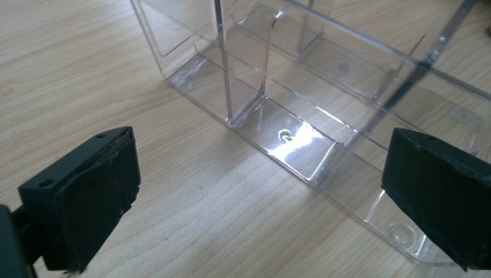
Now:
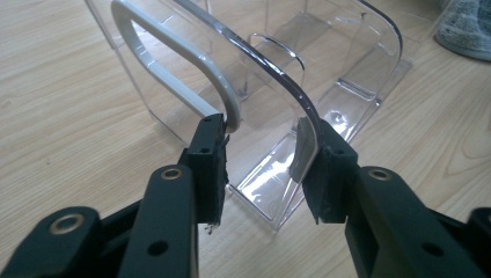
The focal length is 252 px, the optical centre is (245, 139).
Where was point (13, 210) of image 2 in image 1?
hidden
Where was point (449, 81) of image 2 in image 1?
out of view
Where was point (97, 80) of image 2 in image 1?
[111, 67]
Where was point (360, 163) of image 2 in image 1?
hidden
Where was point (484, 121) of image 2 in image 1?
out of view
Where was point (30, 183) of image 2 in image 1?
hidden
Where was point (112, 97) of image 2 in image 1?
[129, 87]
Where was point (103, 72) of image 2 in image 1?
[118, 57]
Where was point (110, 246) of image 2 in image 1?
on the gripper
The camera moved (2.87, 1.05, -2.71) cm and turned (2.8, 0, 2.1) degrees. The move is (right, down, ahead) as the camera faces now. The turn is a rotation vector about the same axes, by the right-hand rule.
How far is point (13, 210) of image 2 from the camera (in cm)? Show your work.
Match in image 1: hidden, so can't triangulate
Depth by eye ≈ 19.1 cm
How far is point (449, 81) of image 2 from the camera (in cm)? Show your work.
Match in image 1: out of view, so can't triangulate
Depth by eye ≈ 25.6 cm
